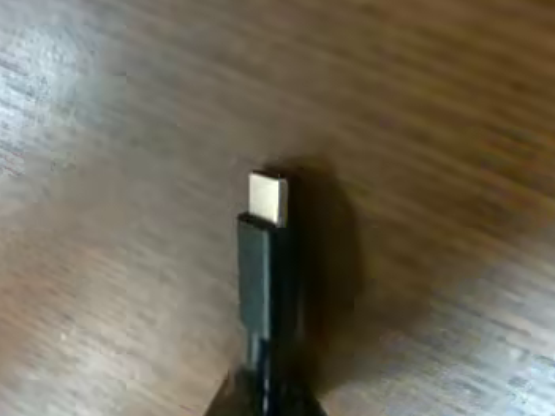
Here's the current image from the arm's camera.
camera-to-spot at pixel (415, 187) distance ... 2.8 inches
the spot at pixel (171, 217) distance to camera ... 3.6 inches
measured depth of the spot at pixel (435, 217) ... 2.9 inches
